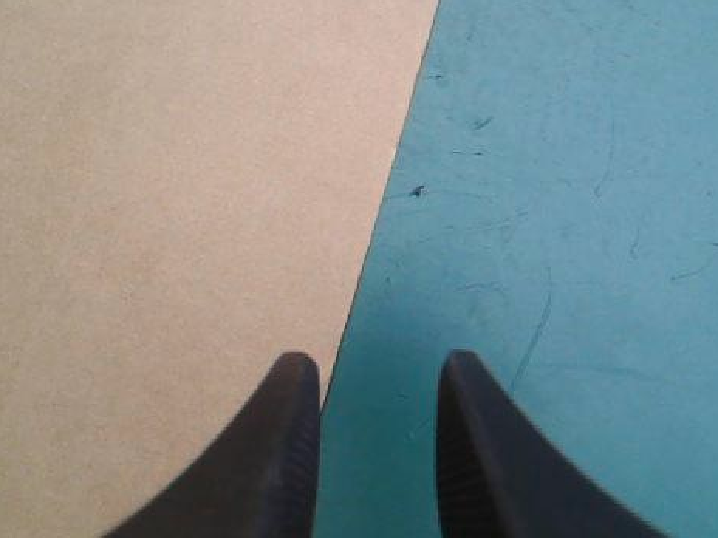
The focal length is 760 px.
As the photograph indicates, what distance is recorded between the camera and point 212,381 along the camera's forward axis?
264 millimetres

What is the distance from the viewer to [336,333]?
264 mm

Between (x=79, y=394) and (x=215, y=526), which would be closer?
(x=215, y=526)

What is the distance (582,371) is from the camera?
26.3 centimetres

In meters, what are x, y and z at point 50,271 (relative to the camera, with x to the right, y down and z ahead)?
(-0.106, 0.001, 0.266)

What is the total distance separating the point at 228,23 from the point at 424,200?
0.312 feet

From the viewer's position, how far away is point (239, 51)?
0.883ft

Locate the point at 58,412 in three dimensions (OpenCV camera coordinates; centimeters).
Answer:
(-10.1, 4.8, 26.3)

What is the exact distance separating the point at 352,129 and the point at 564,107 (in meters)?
0.076

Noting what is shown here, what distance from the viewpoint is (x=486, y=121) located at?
269 millimetres

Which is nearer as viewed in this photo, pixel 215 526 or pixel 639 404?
pixel 215 526

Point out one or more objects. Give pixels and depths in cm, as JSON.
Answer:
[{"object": "board", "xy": [104, 150], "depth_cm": 26.8}]

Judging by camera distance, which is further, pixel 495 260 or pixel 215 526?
pixel 495 260

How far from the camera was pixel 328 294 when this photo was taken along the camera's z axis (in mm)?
265

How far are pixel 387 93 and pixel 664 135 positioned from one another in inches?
3.90

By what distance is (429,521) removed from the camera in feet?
0.857

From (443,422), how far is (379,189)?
0.533 feet

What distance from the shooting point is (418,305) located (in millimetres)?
266
